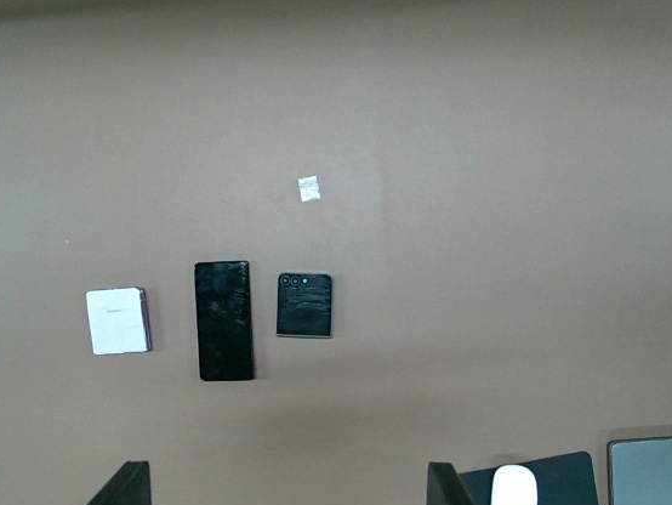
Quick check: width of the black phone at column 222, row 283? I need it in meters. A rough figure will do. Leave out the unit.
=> 0.07
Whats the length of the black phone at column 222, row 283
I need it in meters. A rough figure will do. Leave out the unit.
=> 0.16
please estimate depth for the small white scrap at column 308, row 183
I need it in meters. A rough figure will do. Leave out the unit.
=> 0.60
